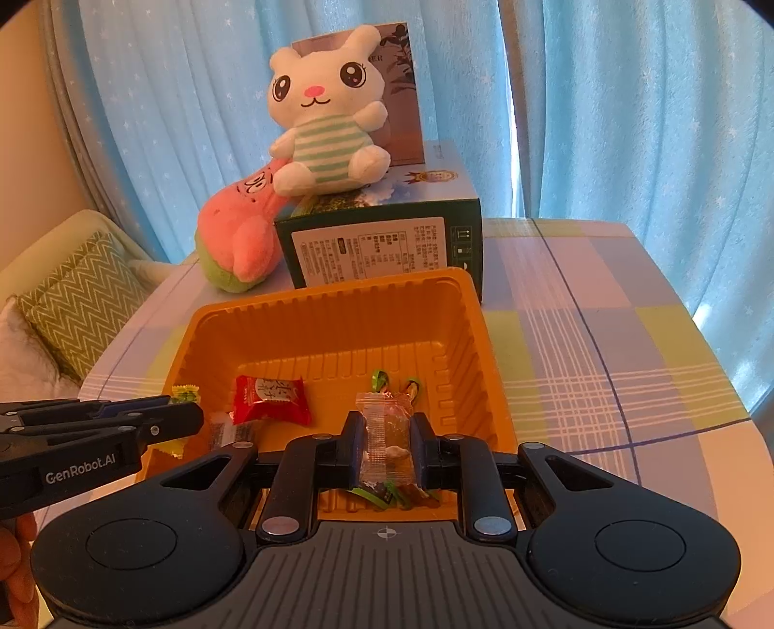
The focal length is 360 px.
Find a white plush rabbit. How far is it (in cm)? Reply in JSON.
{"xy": [326, 97], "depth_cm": 28.0}
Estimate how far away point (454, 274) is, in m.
0.30
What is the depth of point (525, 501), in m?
0.08
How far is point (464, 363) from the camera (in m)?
0.28
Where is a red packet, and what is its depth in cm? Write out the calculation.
Position in the image: (259, 398)
Opposite edges: (272, 378), (272, 419)
Size in pixels = 419 - 378 = 41 px
Actual size ≈ 3.4 cm
Depth = focal length × actual size / size in pixels = 360 × 3.4 / 41 = 29.9 cm
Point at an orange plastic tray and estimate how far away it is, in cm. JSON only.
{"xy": [420, 326], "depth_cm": 33.0}
